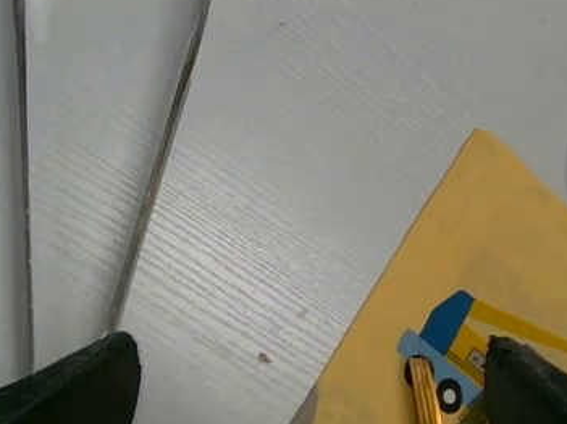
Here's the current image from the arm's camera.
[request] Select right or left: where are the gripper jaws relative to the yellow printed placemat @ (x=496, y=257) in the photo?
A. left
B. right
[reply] A
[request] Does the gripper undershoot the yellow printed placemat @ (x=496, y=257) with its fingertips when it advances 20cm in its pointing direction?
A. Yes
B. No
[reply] B
